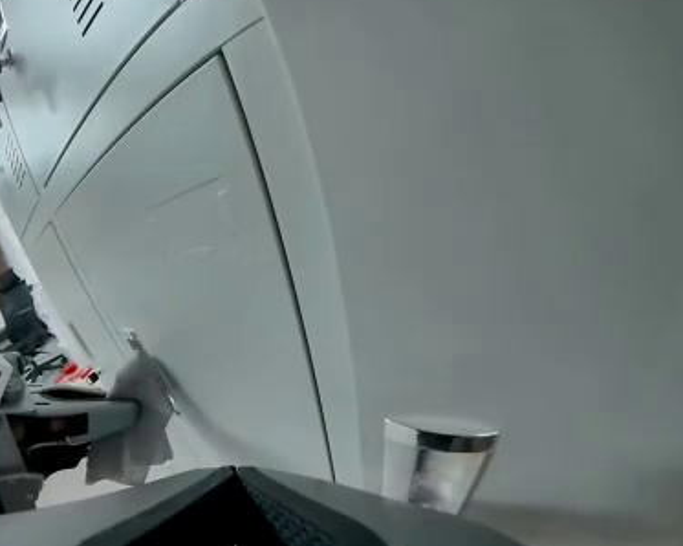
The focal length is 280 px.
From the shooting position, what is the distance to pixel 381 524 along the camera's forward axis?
2.35 inches

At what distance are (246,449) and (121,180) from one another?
265 millimetres

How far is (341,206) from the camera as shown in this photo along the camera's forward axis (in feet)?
0.257

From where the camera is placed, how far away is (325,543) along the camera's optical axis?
0.173ft

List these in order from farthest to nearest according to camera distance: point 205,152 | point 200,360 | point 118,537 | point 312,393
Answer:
1. point 200,360
2. point 312,393
3. point 205,152
4. point 118,537

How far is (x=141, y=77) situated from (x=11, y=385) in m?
0.220

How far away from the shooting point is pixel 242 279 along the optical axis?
135mm

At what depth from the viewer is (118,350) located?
26.7 cm

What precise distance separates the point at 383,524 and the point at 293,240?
105 mm

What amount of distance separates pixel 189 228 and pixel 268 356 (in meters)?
0.086

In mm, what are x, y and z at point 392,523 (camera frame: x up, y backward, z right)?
(-67, -61, 20)

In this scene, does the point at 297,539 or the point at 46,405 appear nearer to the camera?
the point at 297,539

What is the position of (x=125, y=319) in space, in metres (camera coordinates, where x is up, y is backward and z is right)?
(-0.040, -0.216, -0.212)

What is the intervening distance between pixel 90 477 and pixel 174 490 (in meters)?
0.220

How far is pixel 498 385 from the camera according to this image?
86 mm

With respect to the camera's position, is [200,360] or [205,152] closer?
[205,152]

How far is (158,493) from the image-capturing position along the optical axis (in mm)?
55

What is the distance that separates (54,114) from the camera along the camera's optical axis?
130 millimetres

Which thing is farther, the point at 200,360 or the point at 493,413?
the point at 200,360

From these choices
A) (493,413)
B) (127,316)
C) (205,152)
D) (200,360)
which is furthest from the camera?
(127,316)

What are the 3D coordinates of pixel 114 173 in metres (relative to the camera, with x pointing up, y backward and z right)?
(0.072, -0.135, -0.136)

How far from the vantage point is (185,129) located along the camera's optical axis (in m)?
0.109

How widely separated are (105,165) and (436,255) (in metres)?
0.194
